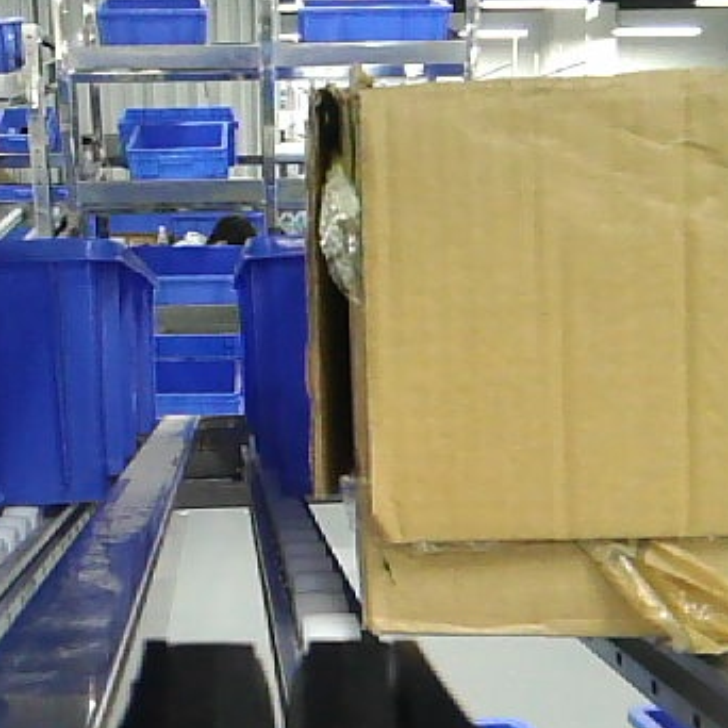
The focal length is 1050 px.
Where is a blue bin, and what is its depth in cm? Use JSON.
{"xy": [273, 305], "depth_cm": 69.7}
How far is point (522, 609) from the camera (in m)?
0.370
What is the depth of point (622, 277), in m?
0.351
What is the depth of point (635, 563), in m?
0.363
